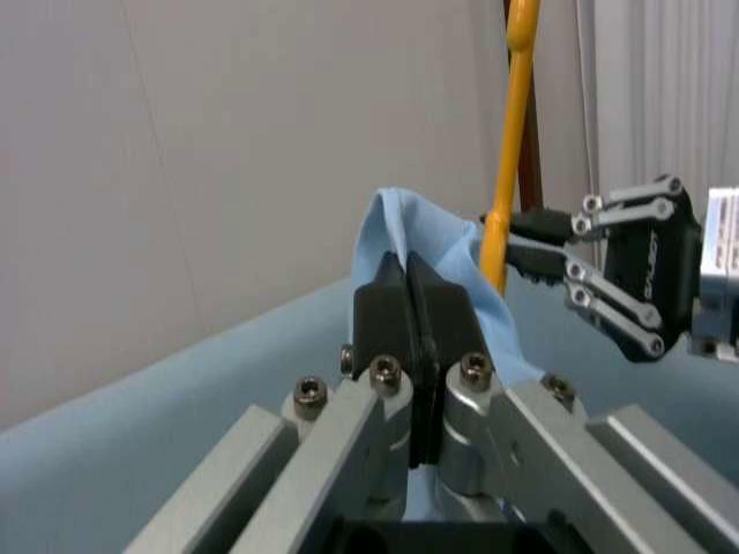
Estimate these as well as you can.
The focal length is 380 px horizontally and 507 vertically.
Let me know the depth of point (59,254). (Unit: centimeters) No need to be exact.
~58 cm

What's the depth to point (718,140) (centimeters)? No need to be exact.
~87 cm

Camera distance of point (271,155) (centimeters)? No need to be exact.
~73 cm

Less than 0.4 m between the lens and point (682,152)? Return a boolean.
false

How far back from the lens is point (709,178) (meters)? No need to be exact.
~0.91 m

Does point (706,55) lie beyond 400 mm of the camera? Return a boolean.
true

